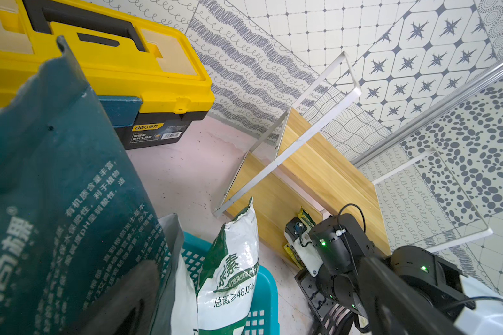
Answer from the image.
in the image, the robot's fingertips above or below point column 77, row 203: Below.
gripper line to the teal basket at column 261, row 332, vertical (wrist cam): 265 mm down.
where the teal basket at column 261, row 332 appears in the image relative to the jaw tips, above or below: Below.
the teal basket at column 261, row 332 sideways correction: 4 mm right.
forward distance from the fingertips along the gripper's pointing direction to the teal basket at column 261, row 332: 99 mm.
